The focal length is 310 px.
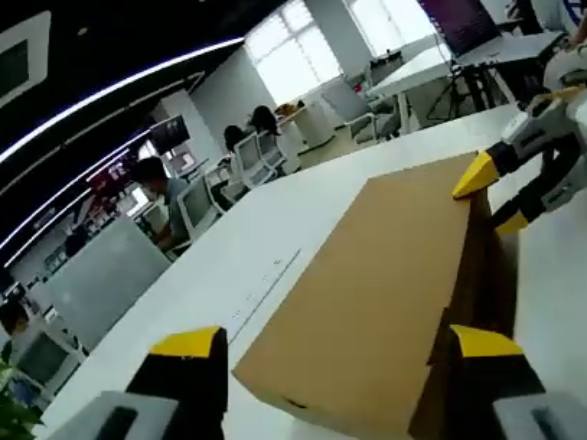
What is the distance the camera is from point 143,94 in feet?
14.598

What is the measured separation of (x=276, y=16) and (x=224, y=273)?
5.307 meters

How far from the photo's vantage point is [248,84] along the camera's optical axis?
5292 millimetres

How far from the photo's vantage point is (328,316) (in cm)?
22.8

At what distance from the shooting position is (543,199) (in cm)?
21.3

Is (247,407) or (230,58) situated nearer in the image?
(247,407)

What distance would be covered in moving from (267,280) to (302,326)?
0.954ft

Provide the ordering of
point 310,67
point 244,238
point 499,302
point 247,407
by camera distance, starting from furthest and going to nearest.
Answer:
point 310,67 > point 244,238 > point 247,407 > point 499,302

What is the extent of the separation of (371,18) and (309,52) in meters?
1.245

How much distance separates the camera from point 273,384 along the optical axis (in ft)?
0.647

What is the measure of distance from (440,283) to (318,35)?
16.902 feet

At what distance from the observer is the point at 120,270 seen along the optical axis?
3.033 ft

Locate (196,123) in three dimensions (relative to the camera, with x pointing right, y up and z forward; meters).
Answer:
(-1.844, 1.767, 5.272)

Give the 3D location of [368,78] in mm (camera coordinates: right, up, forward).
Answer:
(978, 1901, 3670)

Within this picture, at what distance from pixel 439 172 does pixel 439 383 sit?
23.7cm

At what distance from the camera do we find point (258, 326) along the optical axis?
16.41 inches

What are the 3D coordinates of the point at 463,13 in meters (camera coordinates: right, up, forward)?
(0.498, 0.625, 0.650)

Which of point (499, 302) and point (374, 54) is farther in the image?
point (374, 54)

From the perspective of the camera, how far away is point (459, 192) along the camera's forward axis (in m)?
0.244

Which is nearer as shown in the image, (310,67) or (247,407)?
(247,407)

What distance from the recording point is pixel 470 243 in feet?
0.710

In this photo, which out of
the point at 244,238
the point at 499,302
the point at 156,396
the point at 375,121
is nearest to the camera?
the point at 156,396

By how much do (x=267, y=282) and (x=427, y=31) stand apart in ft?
14.684
